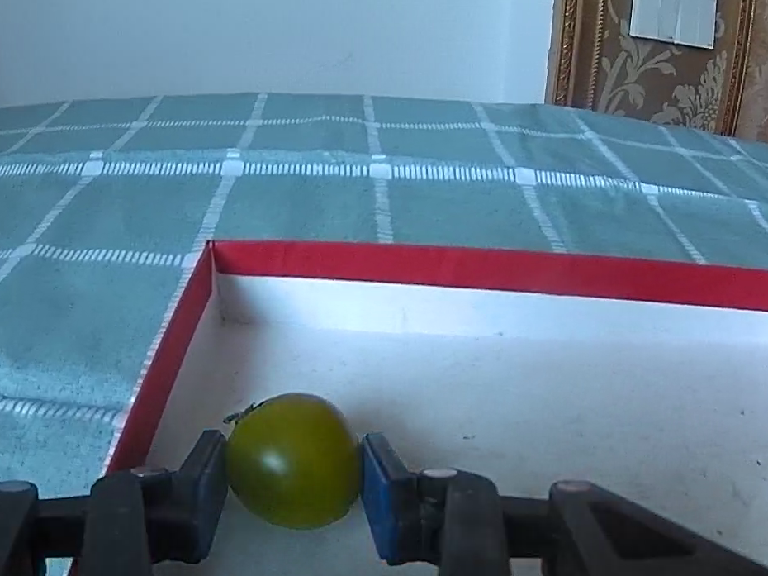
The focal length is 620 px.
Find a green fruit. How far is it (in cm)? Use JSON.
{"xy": [294, 459], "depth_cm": 13.9}
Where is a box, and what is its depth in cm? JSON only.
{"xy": [679, 389], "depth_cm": 19.8}
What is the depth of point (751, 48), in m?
0.726
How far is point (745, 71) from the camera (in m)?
0.745
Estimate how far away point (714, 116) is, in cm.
77.9
